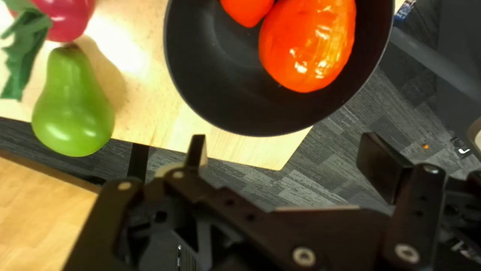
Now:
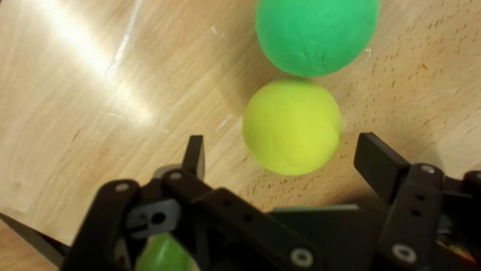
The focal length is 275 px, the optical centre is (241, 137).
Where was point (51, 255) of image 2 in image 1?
[47, 174]
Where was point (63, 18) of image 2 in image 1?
out of view
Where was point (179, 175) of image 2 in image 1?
on the gripper
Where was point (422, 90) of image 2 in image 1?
out of view
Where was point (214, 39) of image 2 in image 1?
out of view
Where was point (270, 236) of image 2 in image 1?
on the gripper
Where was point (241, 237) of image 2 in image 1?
on the gripper
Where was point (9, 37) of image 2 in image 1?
out of view
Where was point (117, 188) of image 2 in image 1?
on the gripper
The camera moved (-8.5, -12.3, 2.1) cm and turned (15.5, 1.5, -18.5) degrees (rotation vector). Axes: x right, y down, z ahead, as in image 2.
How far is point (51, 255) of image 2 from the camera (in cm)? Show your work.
Same point in image 1: (47, 174)
Lens distortion: small
Corrected for the turn = (47, 174) rotated by (-15.5, -1.5, 18.5) degrees = (13, 183)
Disparity in y = 183 − 255 = -72 px
Pixels from centre = 183 − 137 = 46 px
Depth = (focal length × move down − pixels from centre × move ahead) / disparity = (275 × (-12.3) − 46 × 2.1) / (-72) = (-3382.5 − 96.6) / (-72) = -3479.1 / (-72) = 48.3 cm
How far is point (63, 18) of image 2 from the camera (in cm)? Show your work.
Same point in image 1: out of view, so can't triangulate
Depth by eye ≈ 17.0 cm
